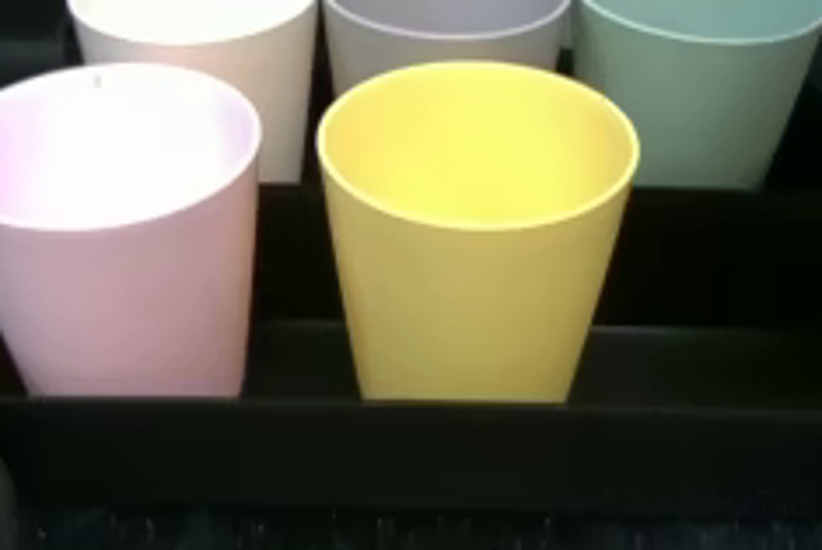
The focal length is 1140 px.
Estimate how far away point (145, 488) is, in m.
0.285
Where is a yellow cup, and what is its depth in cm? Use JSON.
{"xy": [477, 152], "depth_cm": 30.7}
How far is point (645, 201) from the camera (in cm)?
32.4
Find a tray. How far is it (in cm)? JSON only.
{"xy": [813, 376], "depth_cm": 32.7}
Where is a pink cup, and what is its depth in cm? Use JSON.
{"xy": [96, 159], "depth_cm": 30.8}
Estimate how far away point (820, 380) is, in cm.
32.5
